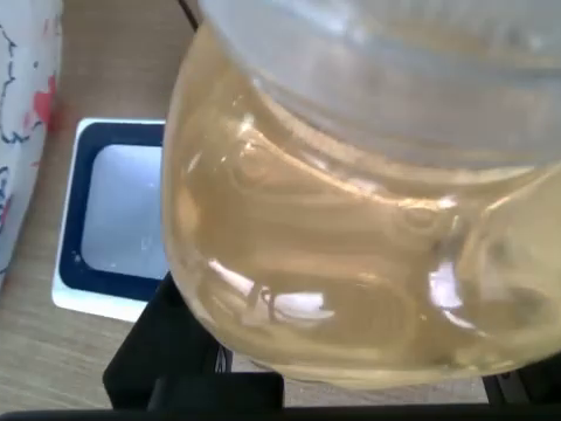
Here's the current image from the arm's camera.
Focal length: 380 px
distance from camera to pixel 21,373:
26.7 centimetres
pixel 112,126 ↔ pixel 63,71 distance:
16.6 centimetres
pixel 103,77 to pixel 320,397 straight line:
28.8 centimetres
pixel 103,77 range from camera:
31.8 centimetres
